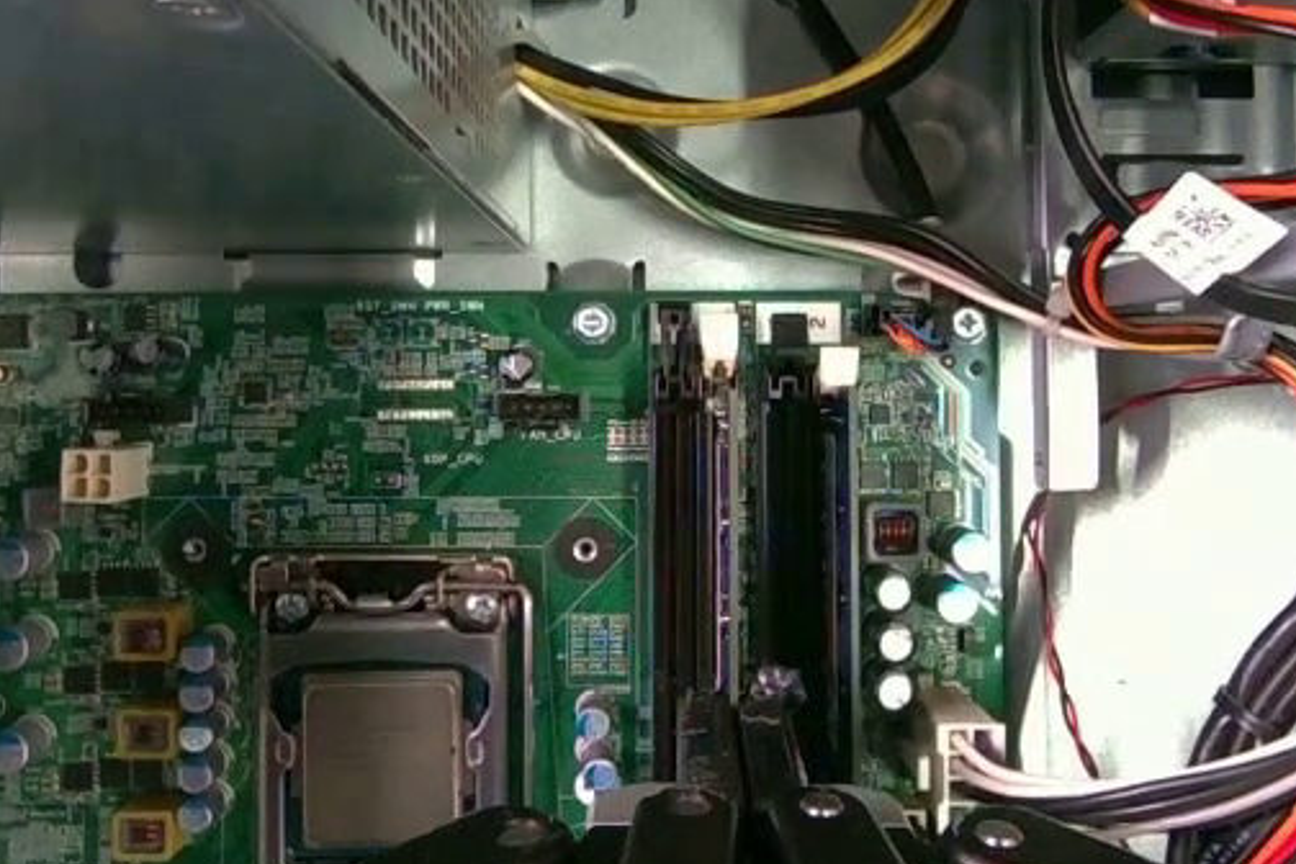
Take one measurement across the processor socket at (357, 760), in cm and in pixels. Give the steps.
True span ≈ 3.0 cm
Edges: (298, 763), (460, 756)
Span in pixels = √((460 - 298)² + (763 - 756)²) = 162 px
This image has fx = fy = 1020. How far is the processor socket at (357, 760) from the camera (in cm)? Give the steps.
Depth = focal length · true span / span in pixels = 1020 · 3.0 / 162 = 18.9 cm
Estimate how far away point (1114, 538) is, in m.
0.21
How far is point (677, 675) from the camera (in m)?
0.19
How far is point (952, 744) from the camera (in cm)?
17.2
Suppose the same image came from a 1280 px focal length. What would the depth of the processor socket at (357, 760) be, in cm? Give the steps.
Depth = focal length · true span / span in pixels = 1280 · 3.0 / 162 = 23.7 cm
